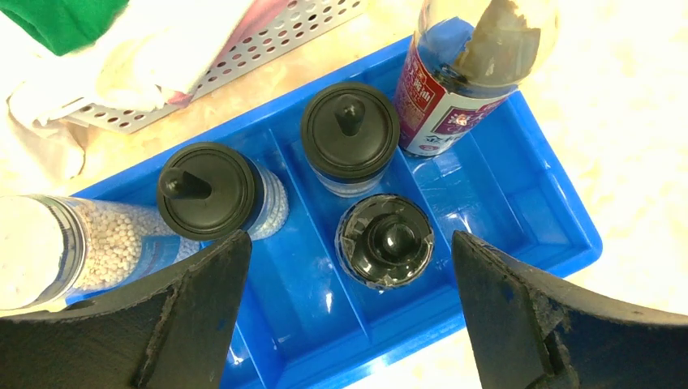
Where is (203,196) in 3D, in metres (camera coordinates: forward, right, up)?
(0.206, -0.086, -0.001)

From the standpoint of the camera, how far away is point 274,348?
0.301 meters

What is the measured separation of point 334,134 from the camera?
214mm

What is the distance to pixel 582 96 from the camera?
33.3cm

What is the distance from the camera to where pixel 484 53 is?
0.149m

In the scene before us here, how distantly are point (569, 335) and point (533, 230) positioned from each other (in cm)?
25.1

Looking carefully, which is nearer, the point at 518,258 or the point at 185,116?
the point at 518,258

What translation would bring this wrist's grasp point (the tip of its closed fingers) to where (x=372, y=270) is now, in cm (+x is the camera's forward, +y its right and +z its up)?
(5.3, 1.3, -2.4)

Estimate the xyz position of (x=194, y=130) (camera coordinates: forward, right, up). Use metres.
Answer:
(0.336, -0.150, 0.062)

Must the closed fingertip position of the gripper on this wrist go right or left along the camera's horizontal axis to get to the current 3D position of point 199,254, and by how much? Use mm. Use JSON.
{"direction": "left", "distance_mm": 49}

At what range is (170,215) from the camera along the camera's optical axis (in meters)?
0.213

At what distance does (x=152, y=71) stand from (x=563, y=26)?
1.205ft

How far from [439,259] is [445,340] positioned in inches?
2.87

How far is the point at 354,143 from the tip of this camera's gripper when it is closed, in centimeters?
8.2

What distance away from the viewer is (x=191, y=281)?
9.4 cm

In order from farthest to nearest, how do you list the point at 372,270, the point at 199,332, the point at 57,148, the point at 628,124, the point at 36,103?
1. the point at 628,124
2. the point at 57,148
3. the point at 36,103
4. the point at 372,270
5. the point at 199,332

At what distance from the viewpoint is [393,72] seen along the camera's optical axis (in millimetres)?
270

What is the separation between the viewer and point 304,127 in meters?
0.216

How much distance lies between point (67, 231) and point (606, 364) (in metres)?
0.220

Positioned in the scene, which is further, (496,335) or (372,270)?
(372,270)

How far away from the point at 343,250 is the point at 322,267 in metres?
0.117

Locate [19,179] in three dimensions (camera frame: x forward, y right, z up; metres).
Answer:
(0.334, -0.319, 0.015)

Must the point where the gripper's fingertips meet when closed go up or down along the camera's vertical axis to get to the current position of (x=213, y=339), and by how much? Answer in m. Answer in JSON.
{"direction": "down", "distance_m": 0.026}

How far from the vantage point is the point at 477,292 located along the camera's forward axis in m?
0.120

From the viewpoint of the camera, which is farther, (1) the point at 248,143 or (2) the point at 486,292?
(1) the point at 248,143

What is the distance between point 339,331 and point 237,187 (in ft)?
0.556

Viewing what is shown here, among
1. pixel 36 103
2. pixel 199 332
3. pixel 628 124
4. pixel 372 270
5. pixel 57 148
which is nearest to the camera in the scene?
pixel 199 332
